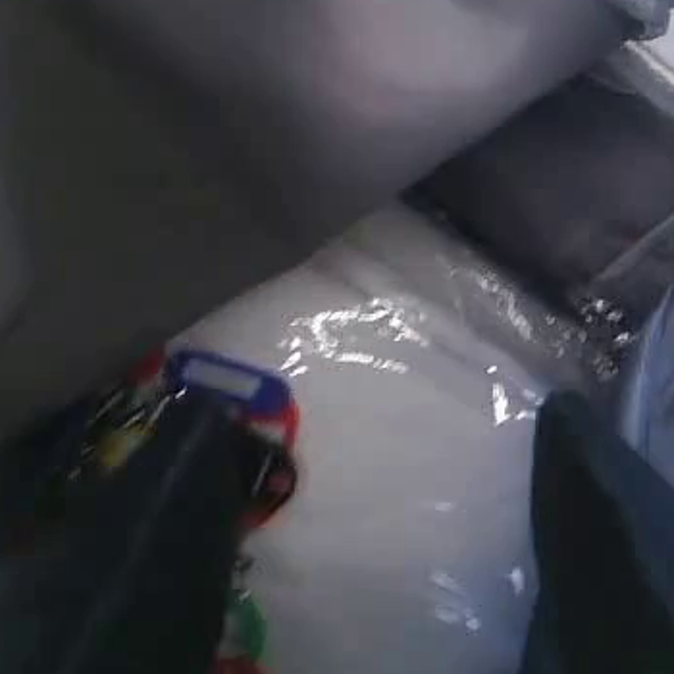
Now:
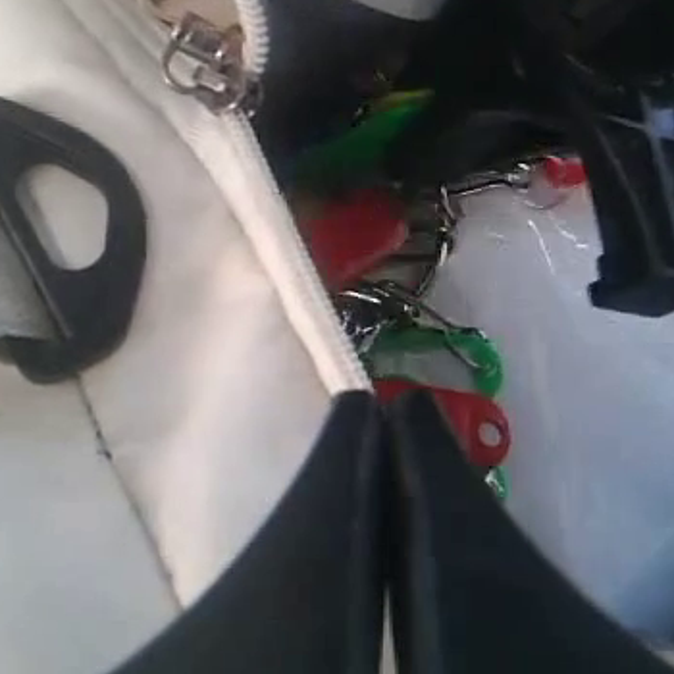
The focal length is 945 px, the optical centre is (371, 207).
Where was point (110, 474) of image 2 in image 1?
out of view
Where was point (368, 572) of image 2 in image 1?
on the gripper
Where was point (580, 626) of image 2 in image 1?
on the gripper
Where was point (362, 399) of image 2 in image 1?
on the gripper
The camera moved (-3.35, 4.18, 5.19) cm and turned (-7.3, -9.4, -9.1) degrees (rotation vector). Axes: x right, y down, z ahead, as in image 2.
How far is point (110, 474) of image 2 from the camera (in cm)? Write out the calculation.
Same point in image 1: out of view, so can't triangulate
Depth ≈ 15.4 cm
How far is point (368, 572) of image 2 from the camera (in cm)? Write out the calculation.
Same point in image 1: it moves with the camera, so can't triangulate
Depth ≈ 7.8 cm
